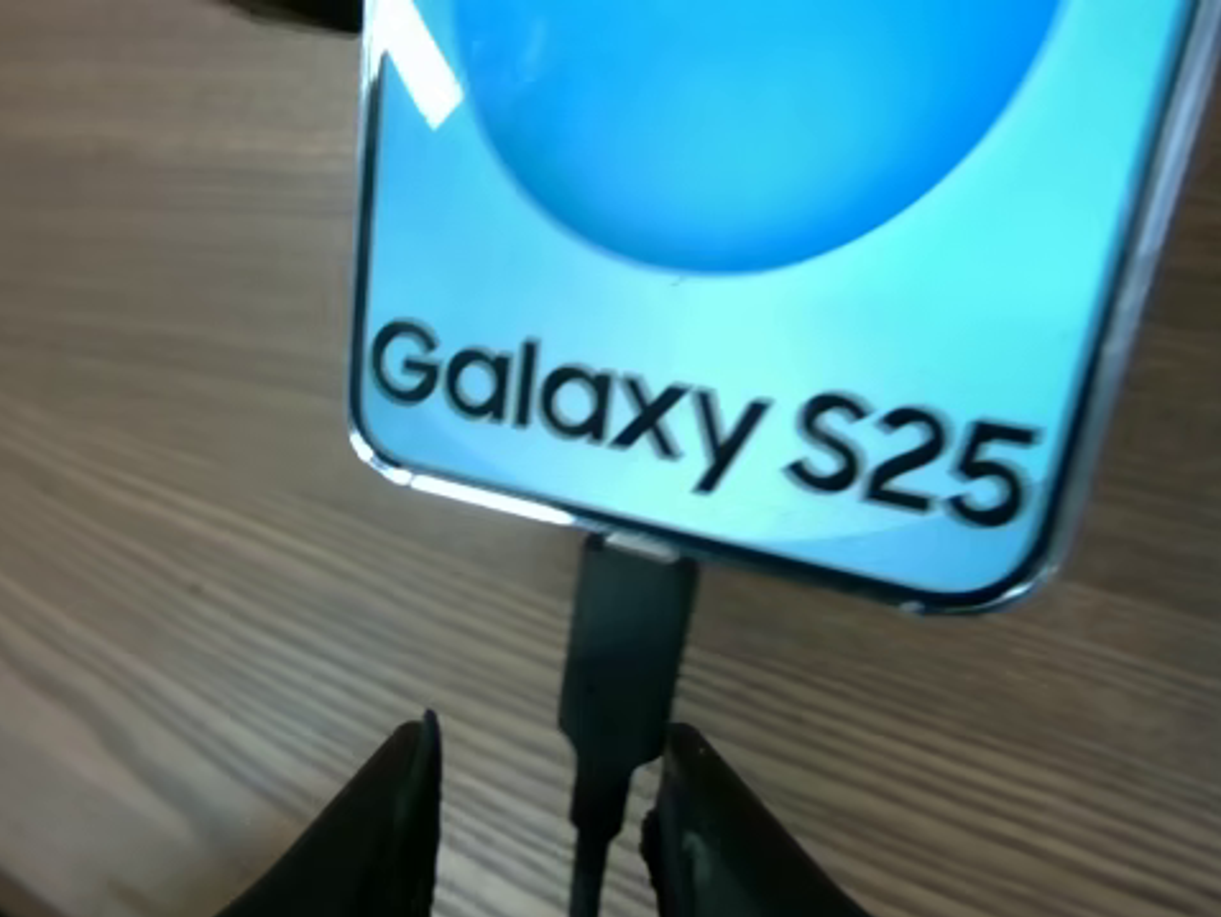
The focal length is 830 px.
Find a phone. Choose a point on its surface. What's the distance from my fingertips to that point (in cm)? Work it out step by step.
Where the fingertips would meet: at (547, 762), depth ≈ 9.5 cm
Phone: at (765, 233), depth ≈ 7.1 cm
Forward = object depth − fingertip depth = 7.1 − 9.5 = -2.4 cm
Right of the fingertips ≈ 1.9 cm
Down from the fingertips ≈ -5.4 cm
Total distance = √(forward² + right² + down²) = √((-2.4)² + 1.9² + (-5.4)²) = 6.2 cm
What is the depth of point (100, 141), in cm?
36.6
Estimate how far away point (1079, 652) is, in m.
0.20
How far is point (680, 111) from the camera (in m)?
0.07
